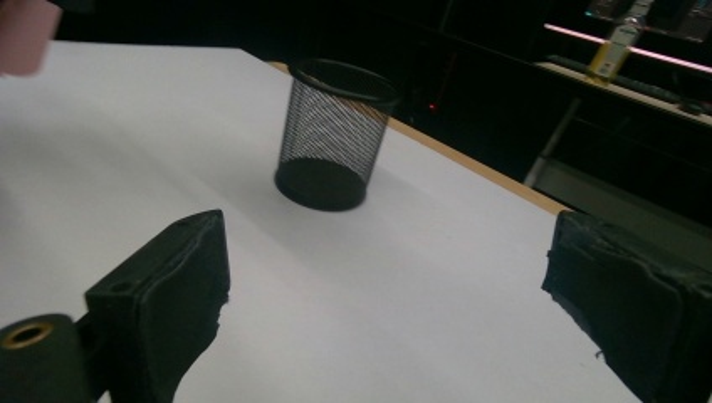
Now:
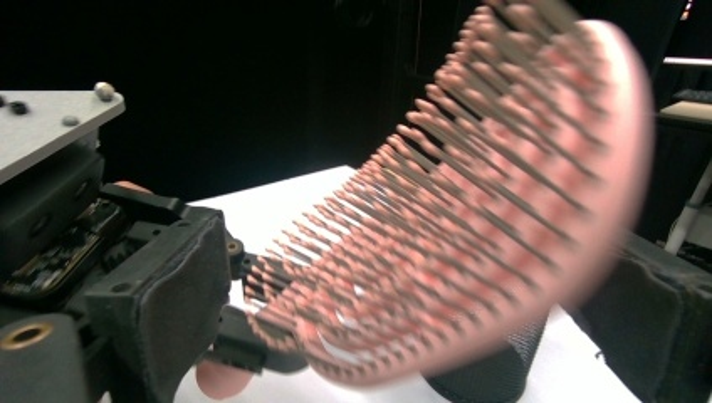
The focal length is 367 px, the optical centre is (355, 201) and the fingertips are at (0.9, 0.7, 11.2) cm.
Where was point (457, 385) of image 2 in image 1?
[289, 182]
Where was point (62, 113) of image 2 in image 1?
out of view
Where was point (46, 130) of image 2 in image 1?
out of view
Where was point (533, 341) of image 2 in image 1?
[368, 161]
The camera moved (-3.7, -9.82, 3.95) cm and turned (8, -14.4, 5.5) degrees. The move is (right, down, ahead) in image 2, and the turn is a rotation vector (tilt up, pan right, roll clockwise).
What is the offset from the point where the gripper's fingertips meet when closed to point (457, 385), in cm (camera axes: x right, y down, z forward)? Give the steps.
Same point in image 1: (289, 182)
Lens distortion: small
Without the rotation = (289, 182) rotated by (-8, 14.4, -5.5) degrees = (383, 235)
Shift in y = 235 - 385 = -150 px
Pixels from centre = 235 - 201 = 34 px
Depth = (focal length * move down - pixels from centre * move ahead) / shift = (367 * (-9.82) - 34 * 3.95) / (-150) = (-3603.94 - 134.3) / (-150) = -3738.24 / (-150) = 24.9 cm
Right of the camera = (x - centre x) * depth / focal length = (457 - 355) * 24.9 / 367 = 6.9 cm
Down from the camera = (y - centre y) * depth / focal length = (385 - 201) * 24.9 / 367 = 12.5 cm
Offset = (right, down, depth) - fingertips = (6.9, 12.5, 24.9) - (0.9, 0.7, 11.2) = (6.0, 11.8, 13.7) cm
Between the fingers? no
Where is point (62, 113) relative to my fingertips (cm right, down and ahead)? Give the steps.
Same point in image 1: out of view, so can't triangulate
Depth by eye ~ 11.9 cm
Right of the camera = (x - centre x) * depth / focal length = (62 - 355) * 11.9 / 367 = -9.5 cm
Down from the camera = (y - centre y) * depth / focal length = (113 - 201) * 11.9 / 367 = -2.9 cm
Offset = (right, down, depth) - fingertips = (-9.5, -2.9, 11.9) - (0.9, 0.7, 11.2) = (-10.4, -3.6, 0.7) cm
Between the fingers? no
